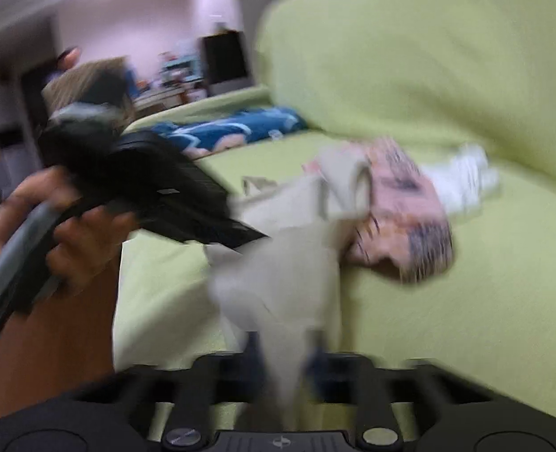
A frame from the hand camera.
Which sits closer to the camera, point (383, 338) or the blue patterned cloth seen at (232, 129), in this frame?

point (383, 338)

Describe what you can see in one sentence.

A pale cloth is stretched up in front of a green padded surface with other fabrics lying on it, while a person's hand holds a black device at the left.

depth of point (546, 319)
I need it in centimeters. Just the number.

18

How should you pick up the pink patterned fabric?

Pinch a loose fold and lift gently.

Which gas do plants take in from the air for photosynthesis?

Carbon dioxide

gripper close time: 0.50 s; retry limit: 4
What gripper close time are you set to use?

0.50 s

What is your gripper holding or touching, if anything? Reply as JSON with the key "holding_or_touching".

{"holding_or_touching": "pale cloth"}

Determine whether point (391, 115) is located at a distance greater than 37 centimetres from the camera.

yes

